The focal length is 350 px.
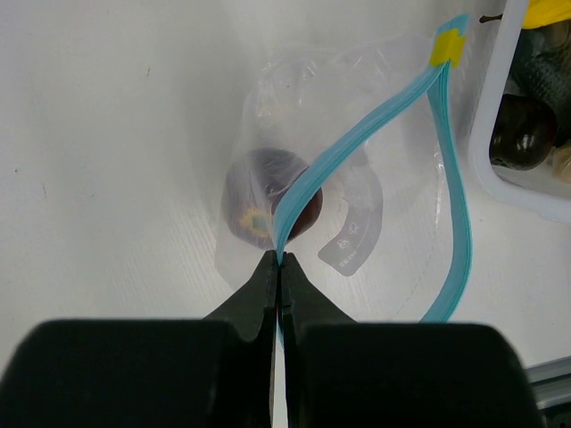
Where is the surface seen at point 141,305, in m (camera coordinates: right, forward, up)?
(-0.149, 0.355, -0.090)

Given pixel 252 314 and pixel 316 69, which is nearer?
pixel 252 314

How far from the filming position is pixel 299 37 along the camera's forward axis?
0.315m

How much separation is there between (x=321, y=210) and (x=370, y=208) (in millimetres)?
48

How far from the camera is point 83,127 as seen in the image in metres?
0.327

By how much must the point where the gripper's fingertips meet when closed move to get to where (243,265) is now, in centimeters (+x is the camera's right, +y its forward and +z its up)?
(-4.2, 19.7, -2.8)

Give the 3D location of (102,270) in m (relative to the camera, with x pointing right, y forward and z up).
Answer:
(-0.187, 0.349, -0.054)

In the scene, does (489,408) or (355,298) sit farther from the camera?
(355,298)

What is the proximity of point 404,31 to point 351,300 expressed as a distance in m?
0.262

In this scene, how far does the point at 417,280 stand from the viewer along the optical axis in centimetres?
35.2

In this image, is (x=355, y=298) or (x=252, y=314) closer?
(x=252, y=314)

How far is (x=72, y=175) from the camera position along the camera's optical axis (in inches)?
13.15

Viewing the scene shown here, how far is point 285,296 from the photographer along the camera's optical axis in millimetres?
98

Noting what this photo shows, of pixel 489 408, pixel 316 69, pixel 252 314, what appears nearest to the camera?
pixel 489 408

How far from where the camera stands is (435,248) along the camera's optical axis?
34.7 centimetres

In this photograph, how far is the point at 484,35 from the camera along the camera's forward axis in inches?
12.37

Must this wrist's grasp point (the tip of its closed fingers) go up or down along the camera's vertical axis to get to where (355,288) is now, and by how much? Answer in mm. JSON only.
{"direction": "down", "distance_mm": 53}

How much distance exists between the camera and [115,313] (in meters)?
0.356

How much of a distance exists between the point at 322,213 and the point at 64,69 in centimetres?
27.6

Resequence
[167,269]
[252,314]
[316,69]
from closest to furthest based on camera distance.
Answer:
[252,314]
[316,69]
[167,269]

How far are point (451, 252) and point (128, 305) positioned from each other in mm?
332

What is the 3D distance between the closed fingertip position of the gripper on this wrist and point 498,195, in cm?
17.3

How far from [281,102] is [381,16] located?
0.388 ft

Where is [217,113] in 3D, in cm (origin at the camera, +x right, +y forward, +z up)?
(-6.5, 32.6, 9.7)

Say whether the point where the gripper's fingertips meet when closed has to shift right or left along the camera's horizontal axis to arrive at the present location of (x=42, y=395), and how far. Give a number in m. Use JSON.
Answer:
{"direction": "left", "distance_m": 0.019}

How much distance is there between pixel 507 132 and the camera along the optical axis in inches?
10.67

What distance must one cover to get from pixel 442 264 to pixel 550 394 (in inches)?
7.85
